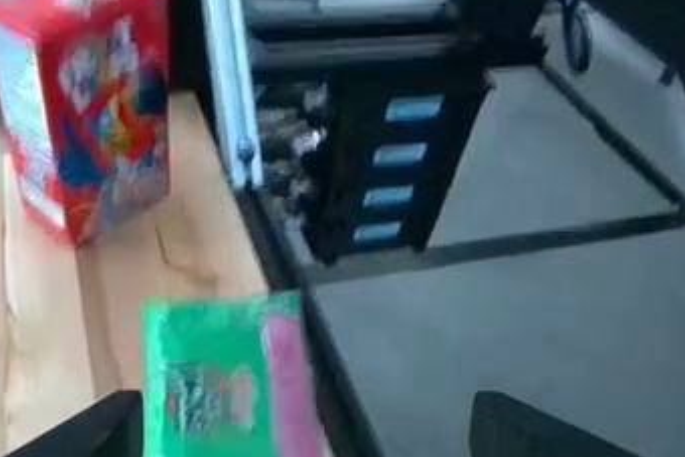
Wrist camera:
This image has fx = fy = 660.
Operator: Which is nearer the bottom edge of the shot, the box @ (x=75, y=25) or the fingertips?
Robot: The fingertips are closer to the bottom edge than the box @ (x=75, y=25).
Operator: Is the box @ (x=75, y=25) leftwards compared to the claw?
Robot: Yes
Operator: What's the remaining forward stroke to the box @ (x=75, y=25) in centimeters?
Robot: Approximately 20.3 centimetres.
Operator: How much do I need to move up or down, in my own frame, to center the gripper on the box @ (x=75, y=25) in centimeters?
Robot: Move 7.5 centimetres up.
